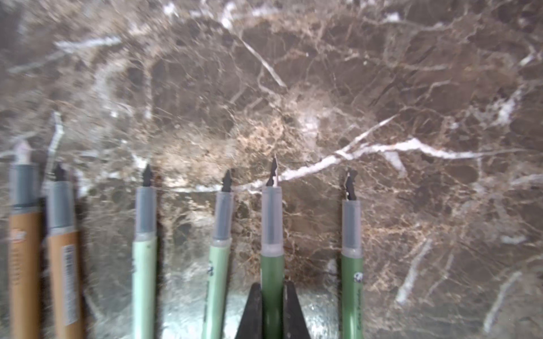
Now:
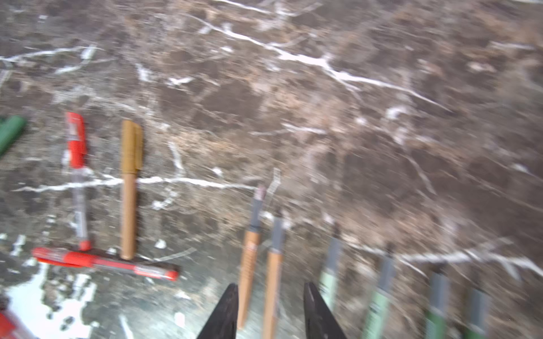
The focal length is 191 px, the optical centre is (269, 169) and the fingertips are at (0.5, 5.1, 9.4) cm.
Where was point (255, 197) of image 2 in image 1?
[18, 163]
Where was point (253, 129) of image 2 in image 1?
[13, 64]
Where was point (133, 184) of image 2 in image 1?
out of view
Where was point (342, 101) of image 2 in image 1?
out of view
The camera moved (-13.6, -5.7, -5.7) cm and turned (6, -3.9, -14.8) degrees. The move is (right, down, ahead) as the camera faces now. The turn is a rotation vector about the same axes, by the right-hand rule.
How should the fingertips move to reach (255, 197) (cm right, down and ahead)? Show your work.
Same point in image 1: (18, 163)
Lens distortion: small
With the camera's turn undone = (18, 163) rotated by (-6, 3.9, 14.8) degrees = (60, 126)
Parallax in x = 60 - 255 = -195 px
Pixels from centre = 60 - 269 = -209 px
Depth = (focal length * move right - pixels from centre * move ahead) / parallax = (191 * (-13.6) - (-209) * (-5.7)) / (-195) = (-2597.6 - 1191.3) / (-195) = -3788.9 / (-195) = 19.4 cm
Right of the camera ~ -1.4 cm
Down from the camera ~ 2.6 cm
Offset = (right, down, depth) - fingertips = (-1.4, 2.6, 19.4) - (0.5, 5.1, 9.4) = (-1.9, -2.5, 10.0) cm
Between the fingers? no
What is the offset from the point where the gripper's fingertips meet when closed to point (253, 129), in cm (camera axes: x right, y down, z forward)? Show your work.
Same point in image 1: (13, 64)
Lens distortion: small
With the camera's turn undone = (13, 64) rotated by (-6, 3.9, 14.8) degrees = (87, 44)
Parallax in x = 87 - 253 = -166 px
Pixels from centre = 87 - 269 = -182 px
Depth = (focal length * move right - pixels from centre * move ahead) / parallax = (191 * (-13.6) - (-182) * (-5.7)) / (-166) = (-2597.6 - 1037.4) / (-166) = -3635 / (-166) = 21.9 cm
Right of the camera ~ -1.8 cm
Down from the camera ~ -4.3 cm
Offset = (right, down, depth) - fingertips = (-1.8, -4.3, 21.9) - (0.5, 5.1, 9.4) = (-2.3, -9.4, 12.5) cm
Between the fingers? no
